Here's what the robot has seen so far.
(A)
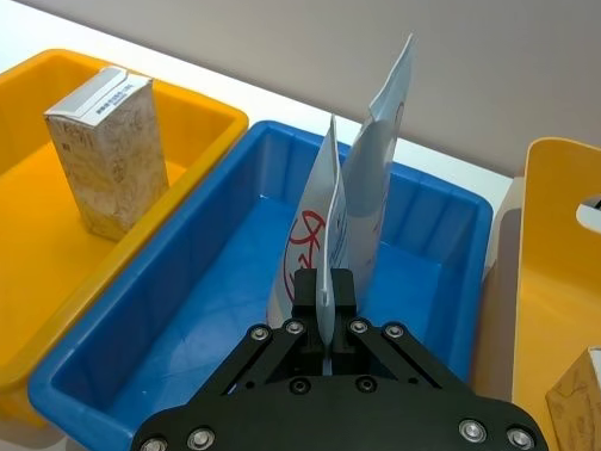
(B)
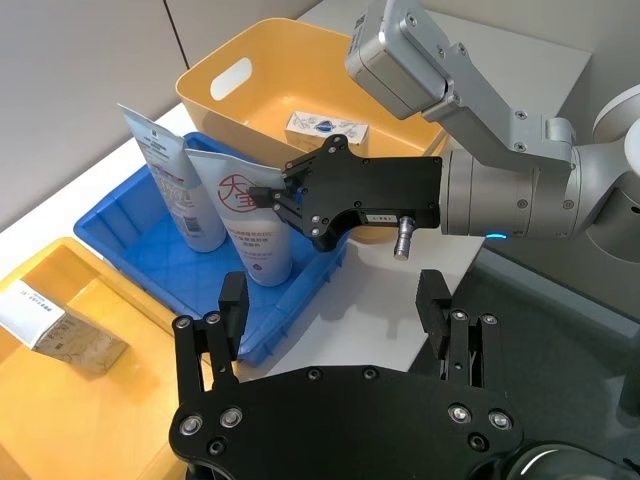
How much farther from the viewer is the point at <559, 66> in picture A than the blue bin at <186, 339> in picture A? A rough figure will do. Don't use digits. Eighty-six millimetres.
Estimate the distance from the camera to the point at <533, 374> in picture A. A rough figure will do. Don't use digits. Three hundred one millimetres.
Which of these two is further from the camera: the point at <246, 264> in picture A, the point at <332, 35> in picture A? The point at <332, 35> in picture A.
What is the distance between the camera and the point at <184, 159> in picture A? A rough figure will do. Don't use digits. Three hundred eighty-five millimetres.
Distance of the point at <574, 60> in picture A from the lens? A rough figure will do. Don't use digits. Three hundred sixty-four millimetres.
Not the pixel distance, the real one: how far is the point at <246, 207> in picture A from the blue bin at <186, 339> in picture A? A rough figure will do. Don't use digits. One hundred seven millimetres.
